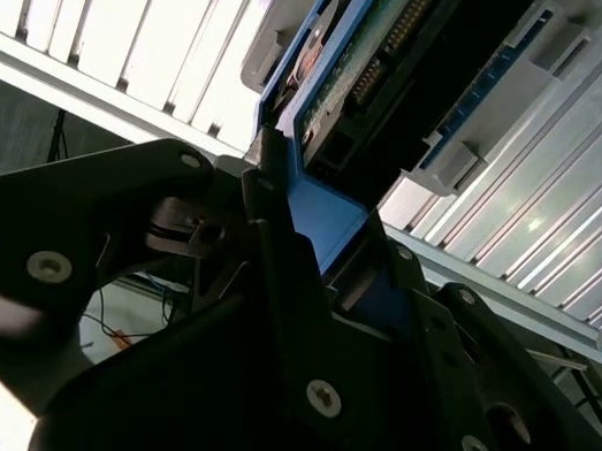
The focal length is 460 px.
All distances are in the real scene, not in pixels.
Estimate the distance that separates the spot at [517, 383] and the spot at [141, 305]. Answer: around 136 cm
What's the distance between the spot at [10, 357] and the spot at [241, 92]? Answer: around 31 cm
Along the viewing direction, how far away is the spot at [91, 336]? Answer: around 140 cm
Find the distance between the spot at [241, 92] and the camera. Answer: around 35 cm
